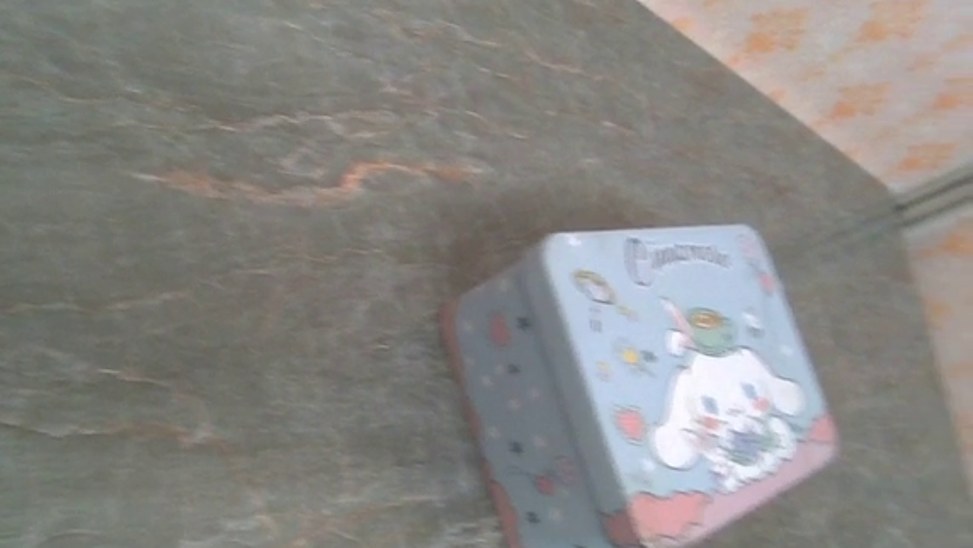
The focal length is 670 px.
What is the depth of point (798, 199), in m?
0.59
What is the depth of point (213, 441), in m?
0.24
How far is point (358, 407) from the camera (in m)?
0.28
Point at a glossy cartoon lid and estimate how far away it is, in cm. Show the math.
Pixel: (684, 346)
Edge pixels: (633, 231), (734, 496)
Size in pixels = √((734 − 633)² + (496 − 231)²) = 284 px
Actual size ≈ 12.0 cm
Distance = focal length × actual size ÷ size in pixels = 670 × 12.0 ÷ 284 = 28.3 cm
